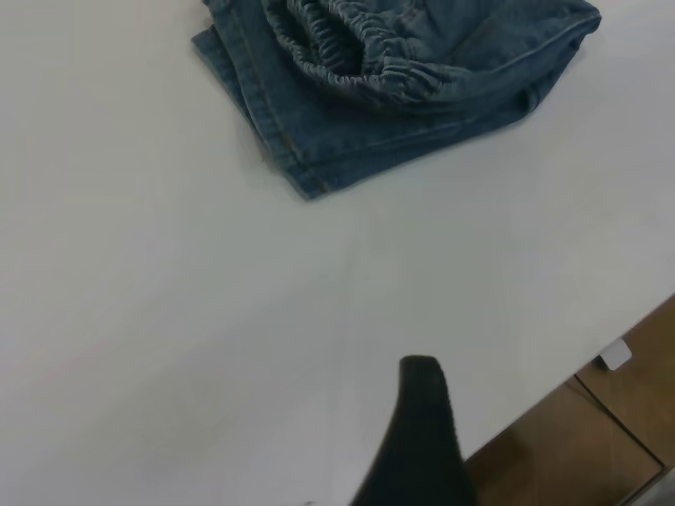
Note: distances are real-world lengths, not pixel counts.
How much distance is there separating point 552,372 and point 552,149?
180 mm

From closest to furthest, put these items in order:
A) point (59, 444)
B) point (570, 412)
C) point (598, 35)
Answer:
1. point (59, 444)
2. point (598, 35)
3. point (570, 412)

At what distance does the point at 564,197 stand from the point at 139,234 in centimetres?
31.2

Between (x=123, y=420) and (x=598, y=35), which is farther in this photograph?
(x=598, y=35)

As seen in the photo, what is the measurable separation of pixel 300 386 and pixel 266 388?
0.070 feet

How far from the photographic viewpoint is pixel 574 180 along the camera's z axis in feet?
1.627

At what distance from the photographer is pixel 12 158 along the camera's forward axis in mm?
479

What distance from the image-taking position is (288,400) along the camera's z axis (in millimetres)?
409

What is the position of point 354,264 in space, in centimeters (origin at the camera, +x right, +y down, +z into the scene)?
(0.7, 0.2, 45.0)

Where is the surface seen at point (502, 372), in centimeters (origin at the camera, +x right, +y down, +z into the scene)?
(10.4, 7.3, 42.8)

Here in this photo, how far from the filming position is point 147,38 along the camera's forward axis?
533 mm

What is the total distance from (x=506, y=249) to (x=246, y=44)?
26.0 centimetres

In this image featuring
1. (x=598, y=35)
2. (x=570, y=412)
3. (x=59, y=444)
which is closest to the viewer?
(x=59, y=444)

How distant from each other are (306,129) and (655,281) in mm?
273

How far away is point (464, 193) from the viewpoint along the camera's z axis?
19.06 inches

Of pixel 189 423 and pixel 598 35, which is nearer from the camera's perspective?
pixel 189 423

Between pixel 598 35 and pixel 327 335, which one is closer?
pixel 327 335

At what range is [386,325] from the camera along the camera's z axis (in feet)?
1.424

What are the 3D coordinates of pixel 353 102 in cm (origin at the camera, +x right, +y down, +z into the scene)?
(0.7, -11.6, 47.3)

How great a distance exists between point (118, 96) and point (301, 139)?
154mm

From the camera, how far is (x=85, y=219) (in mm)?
458

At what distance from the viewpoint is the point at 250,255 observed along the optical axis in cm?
45.1

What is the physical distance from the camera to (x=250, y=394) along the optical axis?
409 mm
